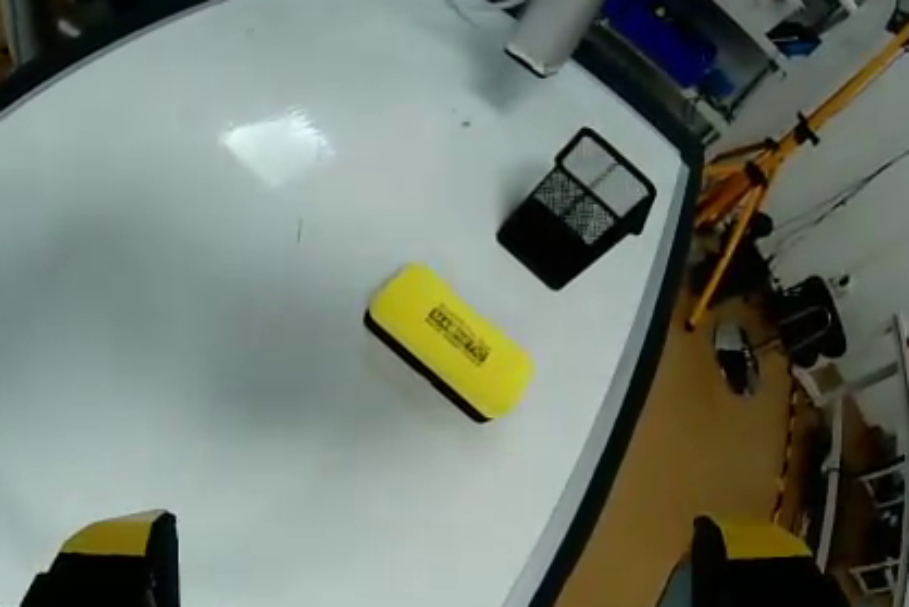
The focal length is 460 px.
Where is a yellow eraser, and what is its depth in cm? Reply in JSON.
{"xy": [416, 314], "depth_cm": 29.0}
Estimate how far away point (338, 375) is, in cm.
27.7
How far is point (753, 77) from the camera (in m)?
1.569
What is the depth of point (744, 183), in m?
1.462
